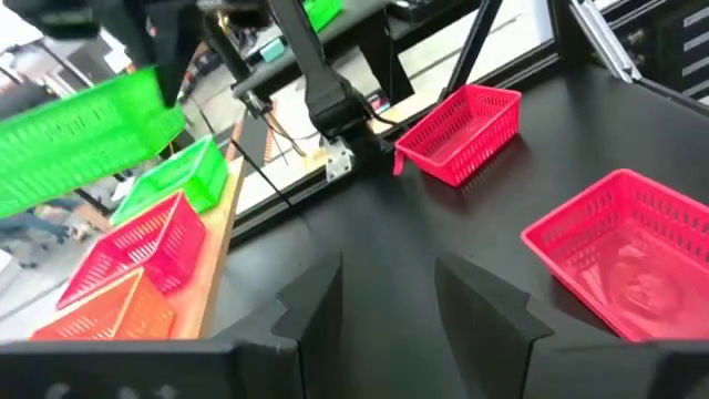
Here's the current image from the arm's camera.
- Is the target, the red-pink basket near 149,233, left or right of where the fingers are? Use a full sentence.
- Horizontally, the red-pink basket near 149,233 is offset from the gripper to the left.
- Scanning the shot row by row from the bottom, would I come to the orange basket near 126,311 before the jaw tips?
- Yes.
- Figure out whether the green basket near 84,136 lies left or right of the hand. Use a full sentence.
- Measured against the claw, the green basket near 84,136 lies left.
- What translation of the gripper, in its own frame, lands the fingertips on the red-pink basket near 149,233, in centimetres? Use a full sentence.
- Move the gripper 27.9 centimetres to the left, 13.7 centimetres down and 31.8 centimetres forward.
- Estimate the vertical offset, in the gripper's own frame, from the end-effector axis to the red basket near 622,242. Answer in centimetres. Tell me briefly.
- Move the gripper 9.4 centimetres down.
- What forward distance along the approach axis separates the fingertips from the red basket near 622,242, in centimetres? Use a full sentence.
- Along where the gripper points, the separation between its tips and the red basket near 622,242 is 20.7 centimetres.
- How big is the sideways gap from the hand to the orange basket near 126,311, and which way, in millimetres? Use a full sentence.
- Centering the tool tip on the orange basket near 126,311 calls for a sideways translation of 205 millimetres to the left.
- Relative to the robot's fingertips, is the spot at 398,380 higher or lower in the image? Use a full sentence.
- The spot at 398,380 is lower in the image.
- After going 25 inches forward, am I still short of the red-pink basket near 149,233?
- no
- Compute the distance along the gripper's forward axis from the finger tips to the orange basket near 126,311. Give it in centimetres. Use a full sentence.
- The fingertips would draw level with the orange basket near 126,311 after a forward move of 15.3 centimetres.
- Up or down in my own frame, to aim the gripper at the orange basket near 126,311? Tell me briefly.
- Shift down.
